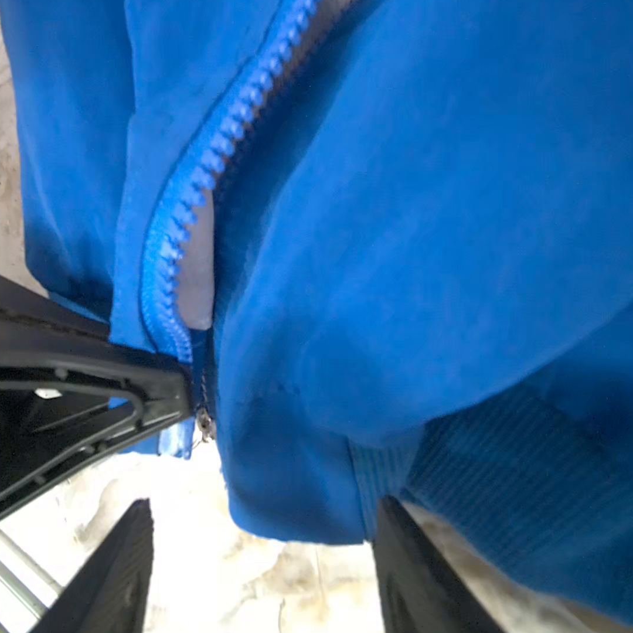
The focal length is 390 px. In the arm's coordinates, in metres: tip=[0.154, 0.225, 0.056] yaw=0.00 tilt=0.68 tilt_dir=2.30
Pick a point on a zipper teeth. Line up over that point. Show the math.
Zipper teeth: at (212, 149)
Going straight down, the gripper lands at: (283, 496)
Error right in the picture ≈ 0.002 m
Error up in the picture ≈ 0.076 m
Picture right, in the arm's axes = (cos(yaw), sin(yaw)) = (cos(0.00), sin(0.00)) = (1.000, 0.000)
Picture up, in the arm's axes = (-sin(yaw), cos(yaw)) = (0.000, 1.000)
Move = error right × picture right + error up × picture up = 0.002 × (1.000, 0.000) + 0.076 × (0.000, 1.000) = (0.002, 0.076) m
New position = tip + move = (0.154, 0.225) + (0.002, 0.076) = (0.156, 0.301) m
Length of the move = √(0.002² + 0.076²) = 0.076 m
Lined up before the move (within 0.02 m)? 0.076 ≥ 0.02, so no
